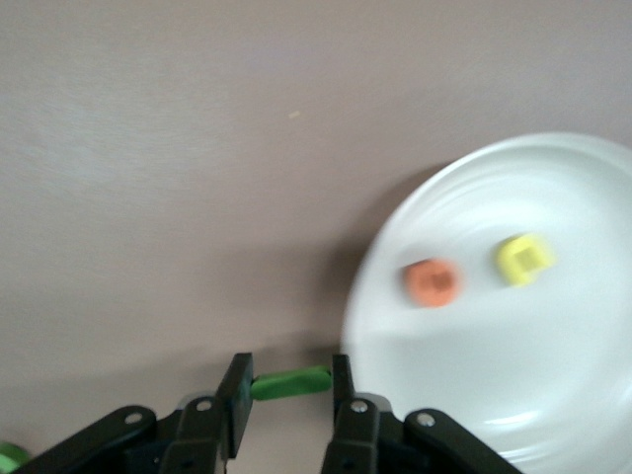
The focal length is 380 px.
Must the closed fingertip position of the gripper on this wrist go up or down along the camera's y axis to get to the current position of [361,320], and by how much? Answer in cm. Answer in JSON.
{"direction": "up", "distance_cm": 2.1}

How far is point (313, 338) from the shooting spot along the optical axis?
0.667 feet

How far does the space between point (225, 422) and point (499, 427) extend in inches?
6.82

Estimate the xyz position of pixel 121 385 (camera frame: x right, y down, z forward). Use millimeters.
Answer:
(-100, 75, 194)

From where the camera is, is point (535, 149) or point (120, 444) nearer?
point (120, 444)

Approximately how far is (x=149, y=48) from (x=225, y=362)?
160mm

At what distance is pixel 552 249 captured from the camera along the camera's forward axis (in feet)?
0.690

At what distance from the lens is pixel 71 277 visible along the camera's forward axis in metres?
0.186

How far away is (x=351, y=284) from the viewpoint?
8.00 inches

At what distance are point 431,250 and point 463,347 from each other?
58mm

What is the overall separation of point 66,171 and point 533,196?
0.238 metres

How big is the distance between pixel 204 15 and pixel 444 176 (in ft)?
0.458

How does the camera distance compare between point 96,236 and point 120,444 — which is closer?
point 120,444

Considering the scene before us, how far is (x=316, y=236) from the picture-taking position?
7.83 inches

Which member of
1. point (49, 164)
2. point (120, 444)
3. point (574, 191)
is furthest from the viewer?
point (574, 191)

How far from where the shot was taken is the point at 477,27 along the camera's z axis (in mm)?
199

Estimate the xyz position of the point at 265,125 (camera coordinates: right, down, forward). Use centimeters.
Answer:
(-2.7, -5.6, 19.1)

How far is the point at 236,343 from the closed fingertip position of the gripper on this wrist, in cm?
4.8

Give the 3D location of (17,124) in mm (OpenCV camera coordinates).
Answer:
(-142, -53, 178)

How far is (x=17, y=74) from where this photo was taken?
0.176 m

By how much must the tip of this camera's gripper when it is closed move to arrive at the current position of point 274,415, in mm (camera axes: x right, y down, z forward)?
(-13, 35, 41)

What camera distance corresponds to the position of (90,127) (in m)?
0.182

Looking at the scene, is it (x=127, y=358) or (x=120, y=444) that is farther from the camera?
(x=127, y=358)

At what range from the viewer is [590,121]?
0.693 ft

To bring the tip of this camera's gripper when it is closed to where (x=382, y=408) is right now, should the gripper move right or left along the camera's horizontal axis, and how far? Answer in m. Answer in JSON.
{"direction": "right", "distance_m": 0.035}

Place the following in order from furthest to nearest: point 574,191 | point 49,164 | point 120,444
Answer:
point 574,191 > point 49,164 > point 120,444
